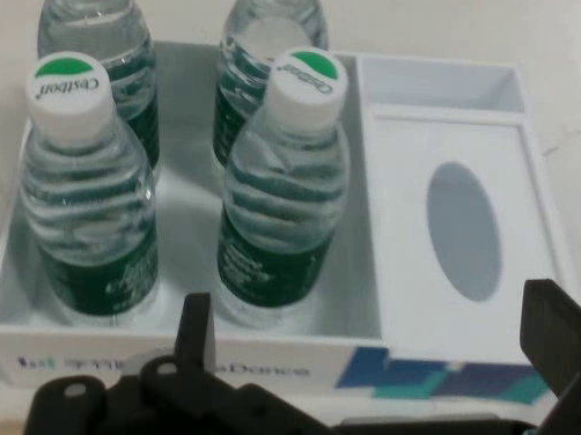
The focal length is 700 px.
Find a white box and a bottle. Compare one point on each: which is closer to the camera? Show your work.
White box: at (395, 329), depth ≈ 35.1 cm
Bottle: at (87, 175), depth ≈ 29.3 cm
Depths: 29.3 < 35.1
Closer: bottle
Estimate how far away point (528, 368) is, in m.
0.357
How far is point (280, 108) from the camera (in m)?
0.286
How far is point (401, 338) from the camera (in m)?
0.350
